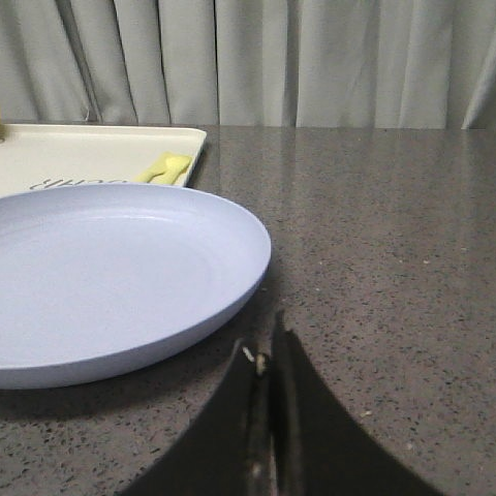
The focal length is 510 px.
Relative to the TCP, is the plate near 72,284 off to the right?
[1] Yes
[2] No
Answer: 2
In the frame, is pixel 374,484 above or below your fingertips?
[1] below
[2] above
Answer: 1
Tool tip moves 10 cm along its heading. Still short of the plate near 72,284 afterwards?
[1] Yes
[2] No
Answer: 1
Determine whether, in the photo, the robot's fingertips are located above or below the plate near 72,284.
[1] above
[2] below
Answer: 2
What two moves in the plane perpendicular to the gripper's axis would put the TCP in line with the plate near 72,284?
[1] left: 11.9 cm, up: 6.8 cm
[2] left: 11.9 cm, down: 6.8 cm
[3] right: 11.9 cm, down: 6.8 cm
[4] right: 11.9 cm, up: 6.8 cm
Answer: 2
